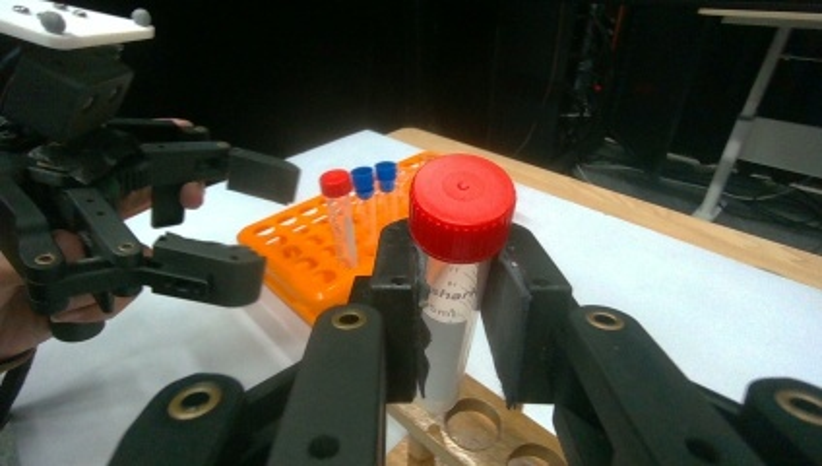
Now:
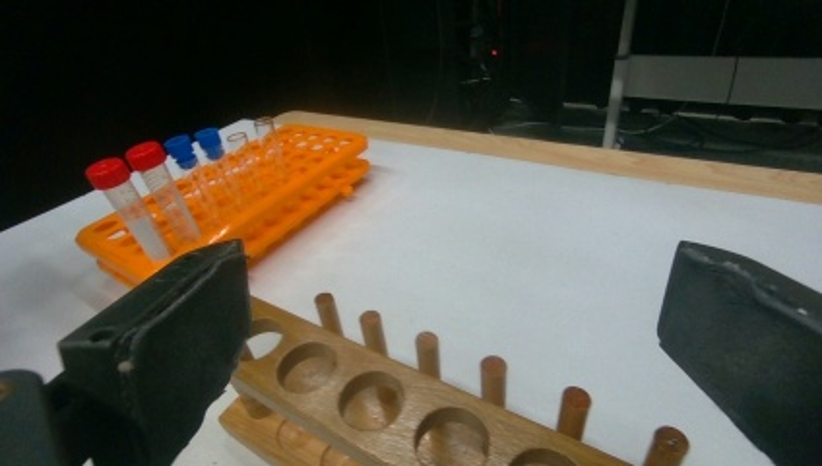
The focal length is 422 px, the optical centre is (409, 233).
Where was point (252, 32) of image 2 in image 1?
[370, 36]
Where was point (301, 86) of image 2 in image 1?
[402, 93]
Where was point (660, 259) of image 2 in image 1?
out of view
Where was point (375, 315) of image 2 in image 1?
hidden
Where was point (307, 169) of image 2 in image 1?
hidden
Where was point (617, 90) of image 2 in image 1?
[732, 151]
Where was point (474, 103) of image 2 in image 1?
[568, 137]
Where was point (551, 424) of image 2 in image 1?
out of view
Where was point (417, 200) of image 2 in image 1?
[555, 259]
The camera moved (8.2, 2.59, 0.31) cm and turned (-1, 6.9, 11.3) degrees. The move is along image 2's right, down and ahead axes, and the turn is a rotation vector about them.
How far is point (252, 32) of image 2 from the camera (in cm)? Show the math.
In image 1: (370, 36)
Lens distortion: small
With the camera's turn undone = (370, 36) rotated by (1, -6.9, -11.3) degrees = (277, 39)
Shift in x = 277 − 252 = 25 px
Pixels from centre = 277 − 409 = -132 px
Depth = (focal length × move right − pixels from centre × move ahead) / shift = (422 × 8.2 − (-132) × 0.31) / 25 = (3460.4 − (-40.92)) / 25 = 3501.32 / 25 = 140.1 cm
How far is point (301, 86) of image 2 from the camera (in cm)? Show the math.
In image 1: (402, 93)
Lens distortion: small
With the camera's turn undone = (402, 93) rotated by (1, -6.9, -11.3) degrees = (322, 92)
Shift in x = 322 − 301 = 21 px
Pixels from centre = 322 − 409 = -87 px
Depth = (focal length × move right − pixels from centre × move ahead) / shift = (422 × 8.2 − (-87) × 0.31) / 21 = (3460.4 − (-26.97)) / 21 = 3487.37 / 21 = 166.1 cm
